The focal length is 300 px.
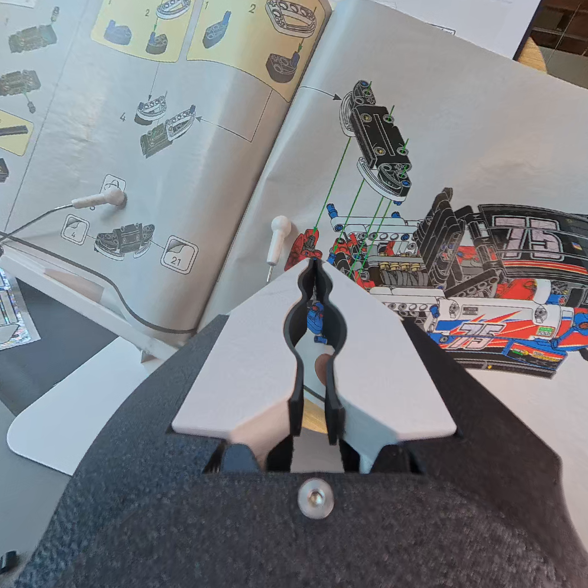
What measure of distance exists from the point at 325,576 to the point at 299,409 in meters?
0.03

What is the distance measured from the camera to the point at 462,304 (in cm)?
14.1

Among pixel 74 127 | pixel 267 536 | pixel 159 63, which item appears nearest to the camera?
pixel 267 536

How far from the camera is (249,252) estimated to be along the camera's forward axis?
0.16 m

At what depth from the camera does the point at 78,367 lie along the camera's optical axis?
0.34 metres

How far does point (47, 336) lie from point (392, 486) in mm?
428

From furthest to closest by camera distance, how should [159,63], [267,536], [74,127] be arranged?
1. [74,127]
2. [159,63]
3. [267,536]

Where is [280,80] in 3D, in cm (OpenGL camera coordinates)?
(-0.6, 10.6, -14.7)

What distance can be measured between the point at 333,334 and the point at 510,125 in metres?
0.13

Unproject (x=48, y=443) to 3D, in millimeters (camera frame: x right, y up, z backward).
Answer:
(-204, -125, -273)

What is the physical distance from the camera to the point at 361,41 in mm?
138

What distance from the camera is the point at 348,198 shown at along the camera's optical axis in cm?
14.8

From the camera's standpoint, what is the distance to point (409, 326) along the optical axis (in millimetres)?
90

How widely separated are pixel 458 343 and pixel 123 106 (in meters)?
0.23

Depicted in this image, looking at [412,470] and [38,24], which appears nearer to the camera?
[412,470]

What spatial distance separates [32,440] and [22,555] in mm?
83

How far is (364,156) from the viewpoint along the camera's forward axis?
0.473 feet

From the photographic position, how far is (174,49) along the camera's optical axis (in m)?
0.17

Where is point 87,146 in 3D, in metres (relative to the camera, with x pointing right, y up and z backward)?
(-0.125, 0.090, -0.193)

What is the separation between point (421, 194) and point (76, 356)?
0.38 m

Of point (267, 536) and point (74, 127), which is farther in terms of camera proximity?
point (74, 127)

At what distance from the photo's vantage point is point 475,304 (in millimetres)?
140

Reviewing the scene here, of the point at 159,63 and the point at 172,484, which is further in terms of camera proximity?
the point at 159,63
